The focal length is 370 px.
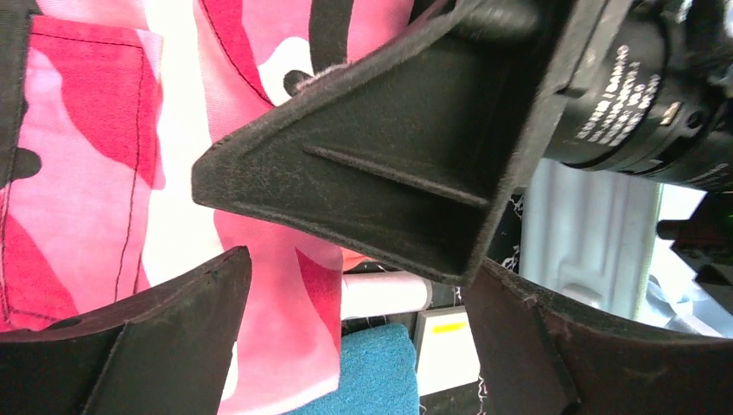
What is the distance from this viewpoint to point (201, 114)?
18.5cm

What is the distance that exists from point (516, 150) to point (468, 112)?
1.7 centimetres

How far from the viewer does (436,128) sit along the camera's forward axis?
0.095 metres

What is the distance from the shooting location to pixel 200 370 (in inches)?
4.13

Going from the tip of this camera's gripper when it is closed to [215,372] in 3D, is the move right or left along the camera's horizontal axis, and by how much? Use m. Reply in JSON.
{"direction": "left", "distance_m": 0.043}

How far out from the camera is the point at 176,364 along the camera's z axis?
9.1 cm

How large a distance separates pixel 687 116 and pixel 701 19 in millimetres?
31

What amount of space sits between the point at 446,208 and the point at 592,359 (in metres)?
0.050

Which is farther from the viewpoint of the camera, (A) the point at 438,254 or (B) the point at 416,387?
(B) the point at 416,387

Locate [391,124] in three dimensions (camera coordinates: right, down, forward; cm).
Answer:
(0.8, -2.2, 9.4)

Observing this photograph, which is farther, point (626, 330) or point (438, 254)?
point (438, 254)

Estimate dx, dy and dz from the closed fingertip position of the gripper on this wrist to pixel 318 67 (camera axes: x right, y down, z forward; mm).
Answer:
(-18, -87, 31)

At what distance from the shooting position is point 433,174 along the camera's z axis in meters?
0.095

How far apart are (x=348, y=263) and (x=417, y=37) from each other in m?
0.194

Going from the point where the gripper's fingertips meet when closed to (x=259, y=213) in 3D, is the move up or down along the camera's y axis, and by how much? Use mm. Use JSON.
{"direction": "up", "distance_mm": 17}

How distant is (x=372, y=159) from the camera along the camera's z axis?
3.75 inches

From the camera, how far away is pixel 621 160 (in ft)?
0.441

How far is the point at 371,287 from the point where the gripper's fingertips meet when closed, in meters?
0.115

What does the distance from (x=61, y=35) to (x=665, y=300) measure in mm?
611

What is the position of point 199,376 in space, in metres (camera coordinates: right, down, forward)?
(-0.045, 0.046, 0.103)

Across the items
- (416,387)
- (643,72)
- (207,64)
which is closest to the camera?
(643,72)

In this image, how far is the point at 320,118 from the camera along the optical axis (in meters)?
0.093

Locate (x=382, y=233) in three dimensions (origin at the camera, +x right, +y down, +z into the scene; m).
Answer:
(0.006, 0.006, 0.105)

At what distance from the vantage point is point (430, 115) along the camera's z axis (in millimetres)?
93

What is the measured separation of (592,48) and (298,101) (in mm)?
63

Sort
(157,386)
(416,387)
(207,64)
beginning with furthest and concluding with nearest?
1. (416,387)
2. (207,64)
3. (157,386)

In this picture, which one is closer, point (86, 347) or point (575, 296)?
point (86, 347)
